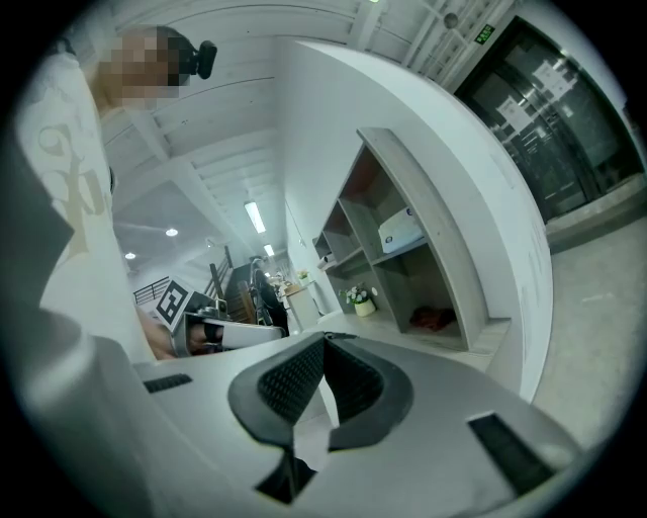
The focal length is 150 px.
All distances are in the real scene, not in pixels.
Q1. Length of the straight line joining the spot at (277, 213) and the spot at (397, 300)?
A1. 3147 mm

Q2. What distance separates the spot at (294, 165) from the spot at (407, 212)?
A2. 1389 mm

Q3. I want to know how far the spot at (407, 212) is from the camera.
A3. 362 mm

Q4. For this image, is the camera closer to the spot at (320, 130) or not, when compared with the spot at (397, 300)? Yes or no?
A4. no

